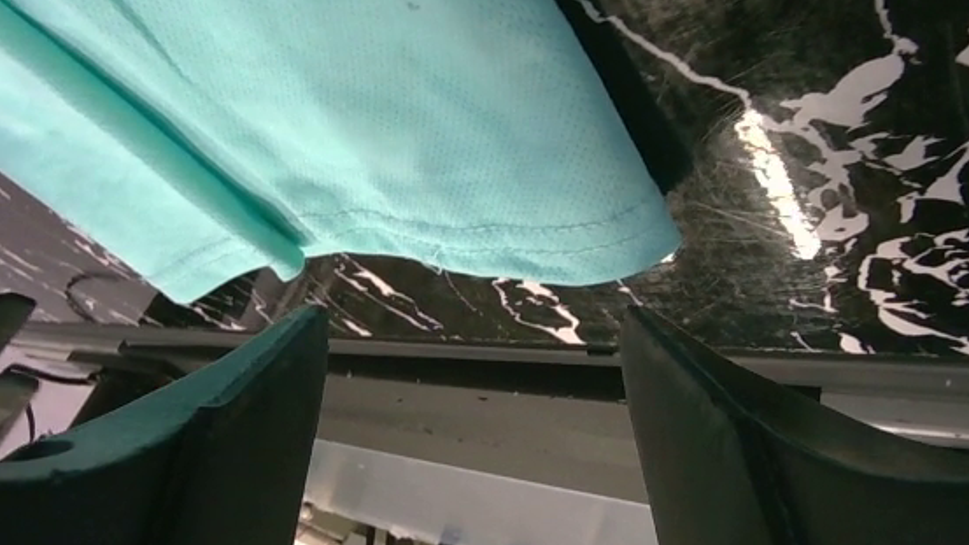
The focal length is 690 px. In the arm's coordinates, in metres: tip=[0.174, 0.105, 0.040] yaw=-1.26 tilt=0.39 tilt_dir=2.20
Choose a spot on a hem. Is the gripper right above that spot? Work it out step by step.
Hem: pixel (491, 254)
Spot straight below the gripper: (498, 259)
Offset right in the image ≈ -0.002 m
Offset up in the image ≈ -0.002 m
Image right, in the arm's axes = (cos(yaw), sin(yaw)) = (cos(-1.26), sin(-1.26)) = (0.306, -0.952)
Image up, in the arm's axes = (-sin(yaw), cos(yaw)) = (0.952, 0.306)
Move = offset right · image right + offset up · image up = -0.002 · (0.306, -0.952) + (-0.002) · (0.952, 0.306) = (-0.003, 0.001) m
Goal = tip + move = (0.174, 0.105) + (-0.003, 0.001) = (0.171, 0.106) m
Length of the move = √((-0.003)² + 0.001²) = 0.003 m
Lined up (within 0.02 m)? 0.003 < 0.02, so yes
